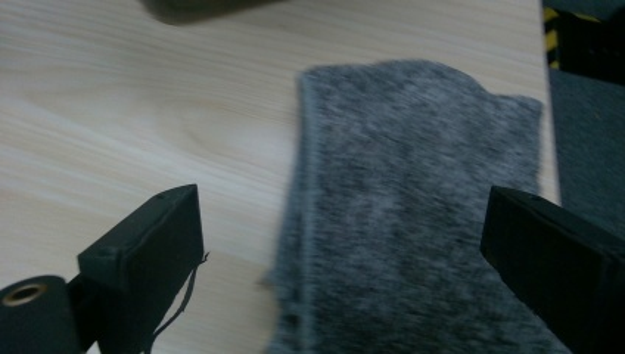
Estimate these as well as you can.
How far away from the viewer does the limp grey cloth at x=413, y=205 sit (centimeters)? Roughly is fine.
14
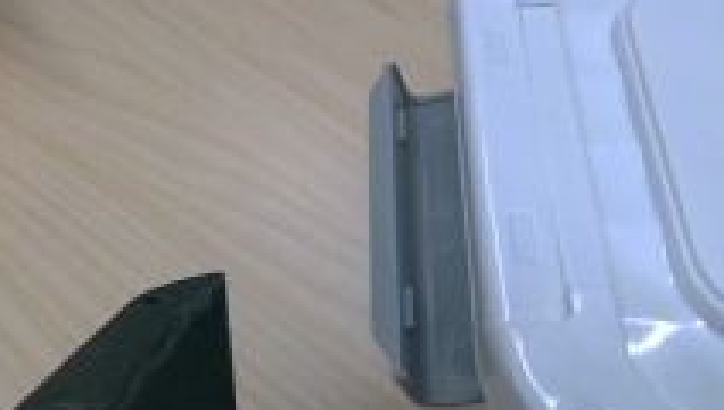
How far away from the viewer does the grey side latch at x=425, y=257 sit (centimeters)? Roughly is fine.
16
